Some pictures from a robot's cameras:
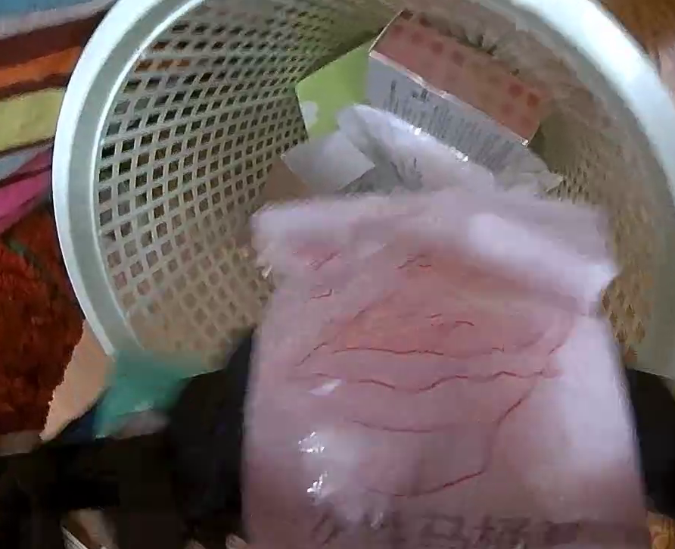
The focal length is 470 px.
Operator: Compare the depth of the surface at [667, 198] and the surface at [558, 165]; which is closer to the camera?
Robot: the surface at [667, 198]
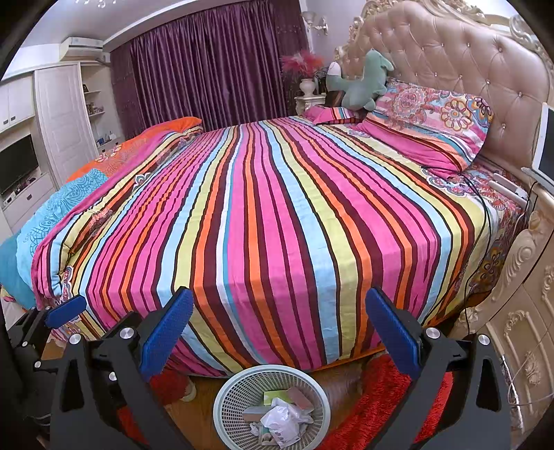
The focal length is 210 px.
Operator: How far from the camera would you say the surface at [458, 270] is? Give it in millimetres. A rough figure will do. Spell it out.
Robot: three hundred thirty-nine millimetres
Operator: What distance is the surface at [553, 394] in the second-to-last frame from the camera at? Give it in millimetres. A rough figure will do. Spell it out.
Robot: seventy-six millimetres
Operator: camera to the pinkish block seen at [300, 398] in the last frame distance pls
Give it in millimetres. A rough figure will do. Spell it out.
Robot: three hundred eighty-nine millimetres
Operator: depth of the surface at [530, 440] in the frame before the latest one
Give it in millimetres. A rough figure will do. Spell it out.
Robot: seventy-two millimetres
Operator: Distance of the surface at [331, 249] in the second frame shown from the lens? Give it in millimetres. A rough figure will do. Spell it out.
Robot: three hundred twenty-nine millimetres
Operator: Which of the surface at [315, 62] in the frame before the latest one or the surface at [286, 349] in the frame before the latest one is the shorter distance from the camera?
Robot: the surface at [286, 349] in the frame before the latest one
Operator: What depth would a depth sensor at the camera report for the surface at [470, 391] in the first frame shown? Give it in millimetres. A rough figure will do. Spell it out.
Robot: eighty millimetres
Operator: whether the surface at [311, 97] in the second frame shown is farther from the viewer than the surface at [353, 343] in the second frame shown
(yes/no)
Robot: yes
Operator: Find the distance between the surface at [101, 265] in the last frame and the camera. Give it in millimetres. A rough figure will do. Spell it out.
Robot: three hundred fifty-eight millimetres
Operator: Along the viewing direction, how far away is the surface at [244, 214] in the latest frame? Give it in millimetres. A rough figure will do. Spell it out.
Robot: four hundred thirty-four millimetres
